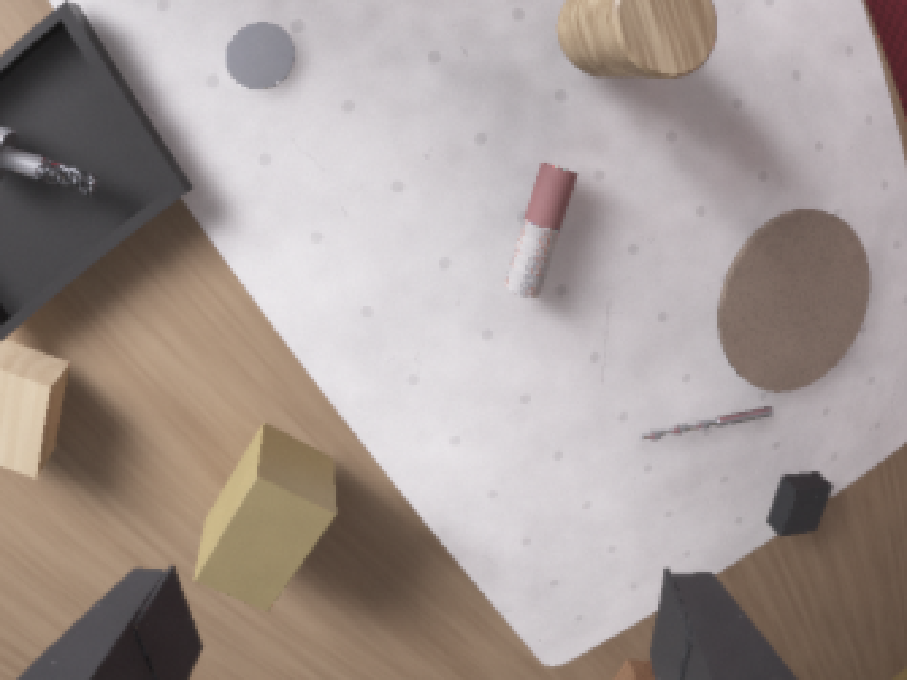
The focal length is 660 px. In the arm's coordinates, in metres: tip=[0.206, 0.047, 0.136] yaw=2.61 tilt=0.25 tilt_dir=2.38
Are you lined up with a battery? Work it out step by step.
Battery: pixel (540, 231)
Going straight down, the gripper lands at: (354, 289)
Offset right in the picture: about 0.069 m
Offset up in the picture: about 0.019 m
Picture right, in the arm's axes = (cos(yaw), sin(yaw)) = (cos(2.61), sin(2.61)) = (-0.862, 0.507)
Picture up, in the arm's axes = (-sin(yaw), cos(yaw)) = (-0.507, -0.862)
Move = offset right * picture right + offset up * picture up = 0.069 * (-0.862, 0.507) + 0.019 * (-0.507, -0.862) = (-0.069, 0.019) m
Target = tip + move = (0.206, 0.047) + (-0.069, 0.019) = (0.137, 0.066) m
Length of the move = sqrt((-0.069)^2 + 0.019^2) = 0.072 m
Lined up (within 0.02 m)? 0.072 >= 0.02, so no
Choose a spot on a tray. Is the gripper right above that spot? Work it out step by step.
Tray: pixel (25, 218)
Going straight down, the gripper lands at: (354, 289)
Offset right in the picture: about -0.123 m
Offset up in the picture: about 0.049 m
Picture right, in the arm's axes = (cos(yaw), sin(yaw)) = (cos(2.61), sin(2.61)) = (-0.862, 0.507)
Picture up, in the arm's axes = (-sin(yaw), cos(yaw)) = (-0.507, -0.862)
Move = offset right * picture right + offset up * picture up = -0.123 * (-0.862, 0.507) + 0.049 * (-0.507, -0.862) = (0.081, -0.105) m
Target = tip + move = (0.206, 0.047) + (0.081, -0.105) = (0.287, -0.058) m
Length of the move = sqrt(0.081^2 + (-0.105)^2) = 0.133 m
Lined up (within 0.02 m)? 0.133 >= 0.02, so no
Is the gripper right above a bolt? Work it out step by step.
Bolt: pixel (4, 158)
Going straight down, the gripper lands at: (354, 289)
Offset right in the picture: about -0.120 m
Offset up in the picture: about 0.072 m
Picture right, in the arm's axes = (cos(yaw), sin(yaw)) = (cos(2.61), sin(2.61)) = (-0.862, 0.507)
Picture up, in the arm's axes = (-sin(yaw), cos(yaw)) = (-0.507, -0.862)
Move = offset right * picture right + offset up * picture up = -0.120 * (-0.862, 0.507) + 0.072 * (-0.507, -0.862) = (0.067, -0.123) m
Target = tip + move = (0.206, 0.047) + (0.067, -0.123) = (0.273, -0.076) m
Length of the move = sqrt(0.067^2 + (-0.123)^2) = 0.140 m
Lined up (within 0.02 m)? 0.140 >= 0.02, so no
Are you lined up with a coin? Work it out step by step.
Coin: pixel (261, 55)
Going straight down, the gripper lands at: (354, 289)
Offset right in the picture: about -0.026 m
Offset up in the picture: about 0.090 m
Picture right, in the arm's axes = (cos(yaw), sin(yaw)) = (cos(2.61), sin(2.61)) = (-0.862, 0.507)
Picture up, in the arm's axes = (-sin(yaw), cos(yaw)) = (-0.507, -0.862)
Move = offset right * picture right + offset up * picture up = -0.026 * (-0.862, 0.507) + 0.090 * (-0.507, -0.862) = (-0.023, -0.091) m
Target = tip + move = (0.206, 0.047) + (-0.023, -0.091) = (0.183, -0.044) m
Length of the move = sqrt((-0.023)^2 + (-0.091)^2) = 0.094 m
Lined up (within 0.02 m)? 0.094 >= 0.02, so no
